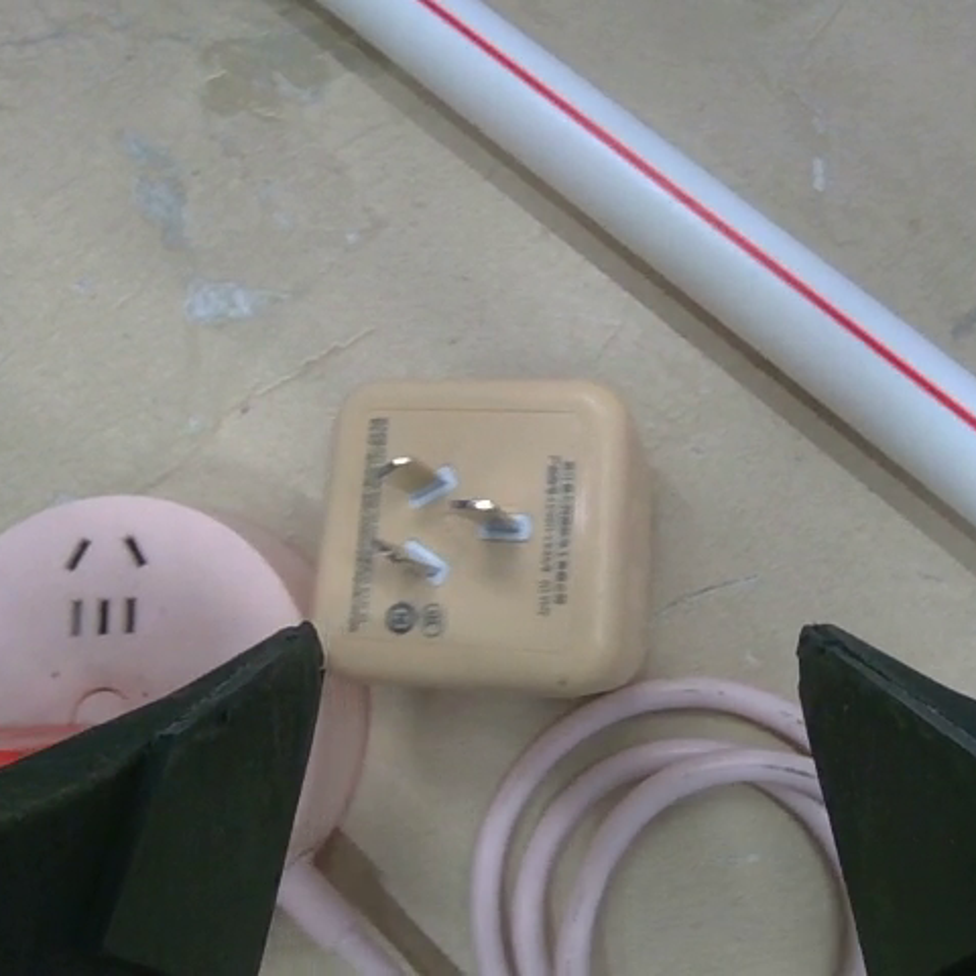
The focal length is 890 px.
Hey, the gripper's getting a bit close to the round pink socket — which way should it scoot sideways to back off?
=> Right
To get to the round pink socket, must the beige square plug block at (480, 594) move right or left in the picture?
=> Left
